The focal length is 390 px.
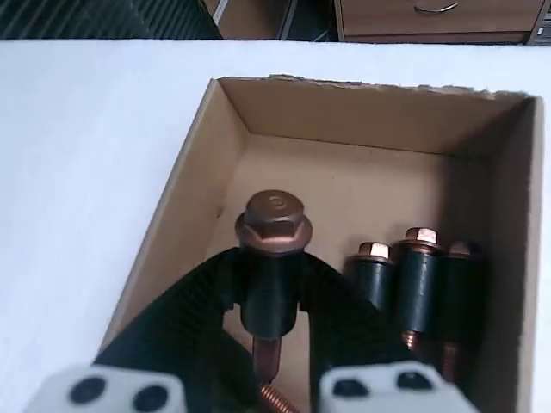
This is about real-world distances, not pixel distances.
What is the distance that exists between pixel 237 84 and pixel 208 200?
0.07m

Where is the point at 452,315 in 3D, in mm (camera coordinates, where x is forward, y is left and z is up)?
(175, -76, -49)

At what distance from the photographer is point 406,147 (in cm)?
23.2

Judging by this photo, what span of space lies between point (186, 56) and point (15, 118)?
0.15m

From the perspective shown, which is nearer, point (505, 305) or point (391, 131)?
point (505, 305)

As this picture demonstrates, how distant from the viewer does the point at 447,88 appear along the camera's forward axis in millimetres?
183

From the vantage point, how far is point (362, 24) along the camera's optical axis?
3.624ft

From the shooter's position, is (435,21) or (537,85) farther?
(435,21)

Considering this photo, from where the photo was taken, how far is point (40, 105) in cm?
31.8

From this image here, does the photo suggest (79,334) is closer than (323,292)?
No

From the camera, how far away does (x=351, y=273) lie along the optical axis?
0.21m

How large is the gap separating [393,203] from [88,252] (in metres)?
0.19

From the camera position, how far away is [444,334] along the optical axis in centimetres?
17.4

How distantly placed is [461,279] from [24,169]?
0.30 metres

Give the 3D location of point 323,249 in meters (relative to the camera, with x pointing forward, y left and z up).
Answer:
(0.221, -0.023, -0.025)

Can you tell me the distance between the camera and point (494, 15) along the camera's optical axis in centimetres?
99.3

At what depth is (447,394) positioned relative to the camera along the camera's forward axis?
7.5 centimetres

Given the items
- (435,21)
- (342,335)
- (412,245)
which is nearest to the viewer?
(342,335)

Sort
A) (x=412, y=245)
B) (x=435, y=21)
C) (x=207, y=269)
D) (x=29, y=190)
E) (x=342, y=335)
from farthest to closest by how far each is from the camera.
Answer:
1. (x=435, y=21)
2. (x=29, y=190)
3. (x=412, y=245)
4. (x=207, y=269)
5. (x=342, y=335)

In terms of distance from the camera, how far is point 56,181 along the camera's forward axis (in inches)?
10.98

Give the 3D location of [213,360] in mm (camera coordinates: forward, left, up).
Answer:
(91, 16, -36)

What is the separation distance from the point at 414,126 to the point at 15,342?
262 millimetres

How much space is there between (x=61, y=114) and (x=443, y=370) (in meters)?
0.32
